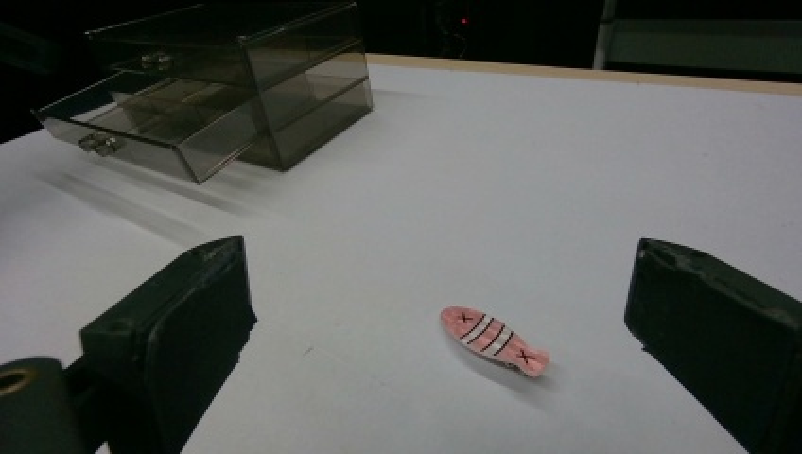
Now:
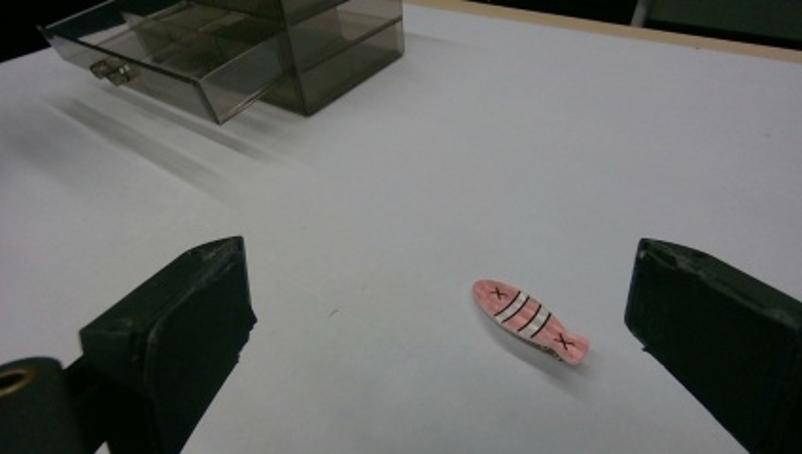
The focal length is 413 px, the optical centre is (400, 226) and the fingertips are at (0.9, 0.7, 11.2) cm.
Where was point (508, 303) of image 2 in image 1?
[474, 326]
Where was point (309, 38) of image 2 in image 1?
[281, 101]
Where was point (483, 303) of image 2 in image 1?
[449, 328]
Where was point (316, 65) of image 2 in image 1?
[289, 124]
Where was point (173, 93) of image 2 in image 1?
[155, 159]
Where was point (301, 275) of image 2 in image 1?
[278, 317]
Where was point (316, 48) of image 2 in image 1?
[289, 109]
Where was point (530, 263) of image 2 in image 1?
[496, 288]
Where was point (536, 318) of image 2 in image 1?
[499, 337]
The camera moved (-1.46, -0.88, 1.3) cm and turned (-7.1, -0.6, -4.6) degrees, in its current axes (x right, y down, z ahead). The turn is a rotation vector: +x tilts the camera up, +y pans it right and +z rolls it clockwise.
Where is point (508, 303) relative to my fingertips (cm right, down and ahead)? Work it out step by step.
In image 1: (474, 326)
Lens distortion: small
Corrected for the turn = (474, 326) rotated by (7.1, 0.6, 4.6) degrees = (471, 279)
Parallax in x = 471 - 508 = -37 px
Pixels from centre = 471 - 400 = 71 px
Depth = (focal length · move right - pixels from centre · move ahead) / parallax = (413 · (-1.46) - 71 · 1.3) / (-37) = (-602.98 - 92.3) / (-37) = -695.28 / (-37) = 18.8 cm
Right of the camera = (x - centre x) · depth / focal length = (508 - 400) · 18.8 / 413 = 4.9 cm
Down from the camera = (y - centre y) · depth / focal length = (303 - 226) · 18.8 / 413 = 3.5 cm
Offset = (right, down, depth) - fingertips = (4.9, 3.5, 18.8) - (0.9, 0.7, 11.2) = (4.0, 2.8, 7.6) cm
Is that point where the fingertips would close? no
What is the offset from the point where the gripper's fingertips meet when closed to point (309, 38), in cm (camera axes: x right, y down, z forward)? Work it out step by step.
In image 1: (281, 101)
Lens distortion: small
Corrected for the turn = (281, 101) rotated by (7.1, 0.6, 4.6) degrees = (293, 34)
Parallax in x = 293 - 309 = -16 px
Pixels from centre = 293 - 400 = -107 px
Depth = (focal length · move right - pixels from centre · move ahead) / parallax = (413 · (-1.46) - (-107) · 1.3) / (-16) = (-602.98 - (-139.1)) / (-16) = -463.88 / (-16) = 29.0 cm
Right of the camera = (x - centre x) · depth / focal length = (309 - 400) · 29.0 / 413 = -6.4 cm
Down from the camera = (y - centre y) · depth / focal length = (38 - 226) · 29.0 / 413 = -13.2 cm
Offset = (right, down, depth) - fingertips = (-6.4, -13.2, 29.0) - (0.9, 0.7, 11.2) = (-7.3, -13.9, 17.8) cm
Is that point where the fingertips would close? no
